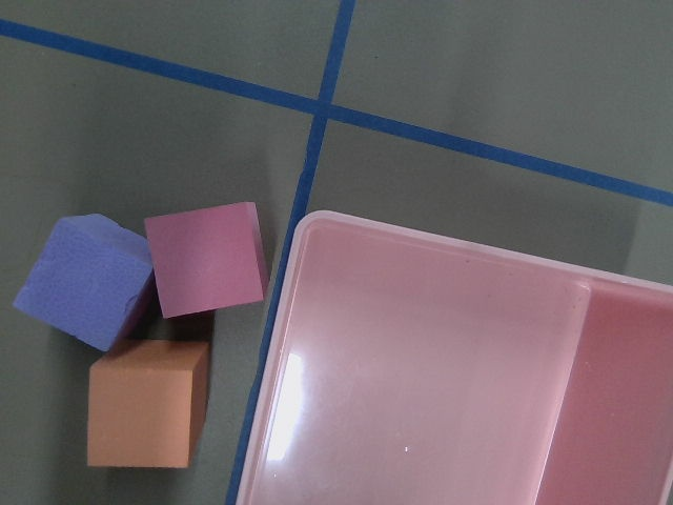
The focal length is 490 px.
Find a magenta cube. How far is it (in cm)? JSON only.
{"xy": [206, 249], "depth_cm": 28.1}
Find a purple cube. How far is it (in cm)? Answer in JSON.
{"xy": [87, 281], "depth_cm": 27.9}
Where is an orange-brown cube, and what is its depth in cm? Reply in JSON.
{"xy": [148, 386], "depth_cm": 29.0}
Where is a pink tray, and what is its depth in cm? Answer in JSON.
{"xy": [443, 370], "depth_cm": 36.3}
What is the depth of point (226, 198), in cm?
33.8
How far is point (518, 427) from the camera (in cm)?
37.2
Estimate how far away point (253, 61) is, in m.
0.331
